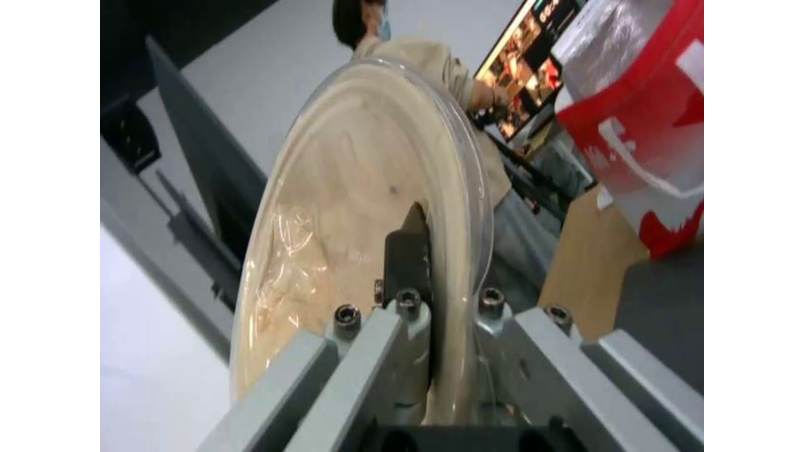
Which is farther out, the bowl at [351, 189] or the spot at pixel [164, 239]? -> spot at pixel [164, 239]
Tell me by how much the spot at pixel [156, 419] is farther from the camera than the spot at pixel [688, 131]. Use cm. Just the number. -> 8.9
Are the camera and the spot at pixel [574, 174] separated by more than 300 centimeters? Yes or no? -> no
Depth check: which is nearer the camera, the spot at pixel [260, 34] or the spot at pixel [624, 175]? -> spot at pixel [624, 175]
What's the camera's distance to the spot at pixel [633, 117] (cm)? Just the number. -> 43.5
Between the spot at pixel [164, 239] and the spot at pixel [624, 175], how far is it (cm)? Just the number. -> 297.6
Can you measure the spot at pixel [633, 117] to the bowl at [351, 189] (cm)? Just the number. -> 44.9
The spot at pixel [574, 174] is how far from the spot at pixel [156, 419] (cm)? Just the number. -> 173.6
